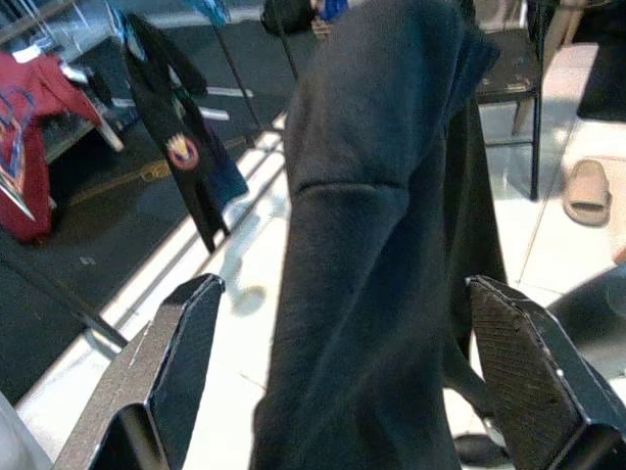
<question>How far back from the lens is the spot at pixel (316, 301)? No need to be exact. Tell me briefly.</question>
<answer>Looks like 9 cm.</answer>
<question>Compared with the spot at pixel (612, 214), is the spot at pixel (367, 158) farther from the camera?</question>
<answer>Nope.</answer>
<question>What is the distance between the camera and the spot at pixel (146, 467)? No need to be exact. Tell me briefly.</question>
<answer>Depth: 7 cm.</answer>
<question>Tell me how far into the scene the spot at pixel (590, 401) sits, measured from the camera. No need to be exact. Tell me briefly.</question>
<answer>Somewhere near 7 cm.</answer>
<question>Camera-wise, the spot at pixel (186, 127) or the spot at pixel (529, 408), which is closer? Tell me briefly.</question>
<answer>That's the spot at pixel (529, 408).</answer>
